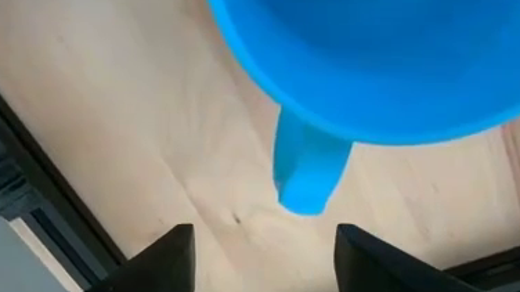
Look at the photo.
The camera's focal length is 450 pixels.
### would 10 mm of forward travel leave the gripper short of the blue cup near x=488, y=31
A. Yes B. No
A. Yes

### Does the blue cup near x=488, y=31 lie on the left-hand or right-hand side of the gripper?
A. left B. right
B. right

